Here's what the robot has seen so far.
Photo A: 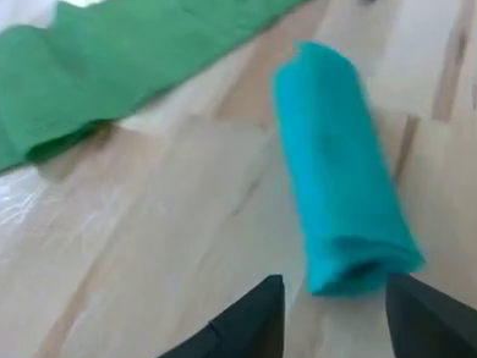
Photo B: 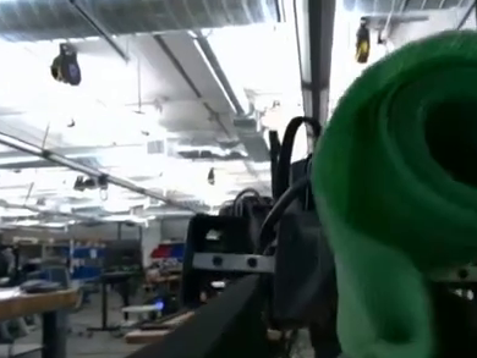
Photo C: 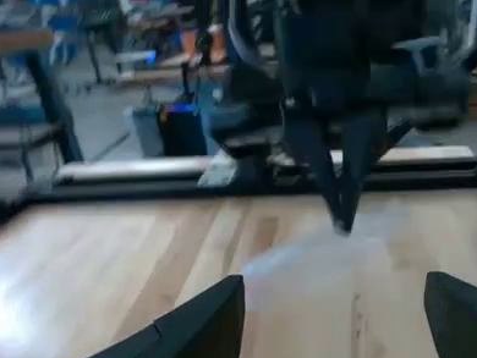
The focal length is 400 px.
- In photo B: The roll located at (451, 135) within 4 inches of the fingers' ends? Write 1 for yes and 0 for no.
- 1
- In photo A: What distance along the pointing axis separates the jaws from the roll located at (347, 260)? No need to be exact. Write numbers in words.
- one inch
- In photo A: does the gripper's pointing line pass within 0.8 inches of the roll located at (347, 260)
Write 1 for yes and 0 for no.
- 1
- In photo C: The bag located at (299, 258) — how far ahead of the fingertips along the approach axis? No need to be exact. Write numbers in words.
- thirteen inches
